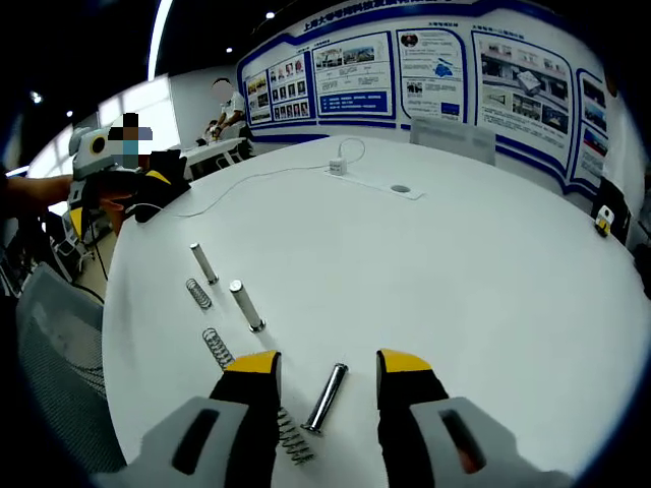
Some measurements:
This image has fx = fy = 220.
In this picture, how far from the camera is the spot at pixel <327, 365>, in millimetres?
around 155 mm
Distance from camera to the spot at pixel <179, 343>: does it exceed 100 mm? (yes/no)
yes
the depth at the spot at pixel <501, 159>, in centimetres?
around 130.0 cm
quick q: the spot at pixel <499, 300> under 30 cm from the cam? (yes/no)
yes
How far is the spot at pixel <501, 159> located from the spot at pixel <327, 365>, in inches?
around 83.2 in
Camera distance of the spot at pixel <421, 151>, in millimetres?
around 720 mm
